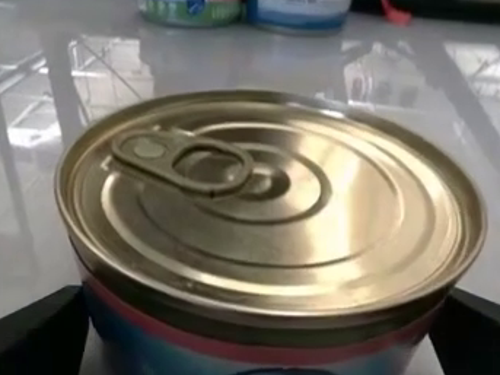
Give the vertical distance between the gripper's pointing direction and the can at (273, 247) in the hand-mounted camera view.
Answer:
0.024 metres up
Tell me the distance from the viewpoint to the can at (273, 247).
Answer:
about 0.081 metres
